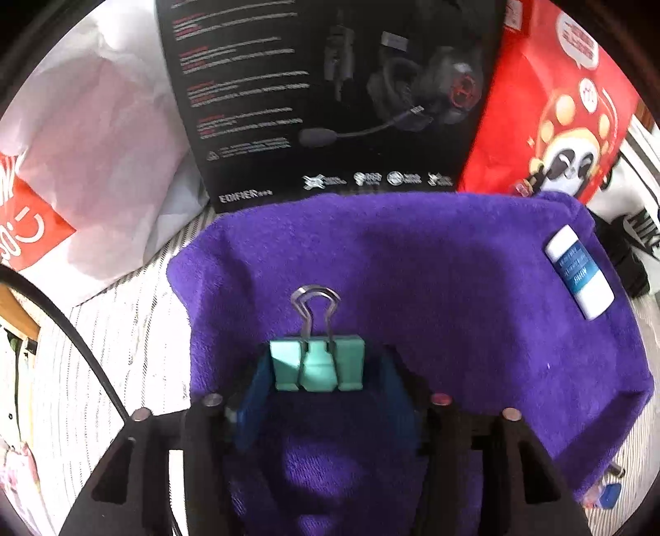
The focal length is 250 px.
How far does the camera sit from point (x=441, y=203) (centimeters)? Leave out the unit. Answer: 14.0
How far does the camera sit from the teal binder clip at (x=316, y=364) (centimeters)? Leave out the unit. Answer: 10.8
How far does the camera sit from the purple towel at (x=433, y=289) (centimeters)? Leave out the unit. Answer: 14.3
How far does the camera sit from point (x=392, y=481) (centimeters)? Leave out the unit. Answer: 9.2
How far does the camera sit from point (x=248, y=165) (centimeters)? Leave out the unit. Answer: 15.2
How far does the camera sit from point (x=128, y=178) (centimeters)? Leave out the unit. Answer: 10.7
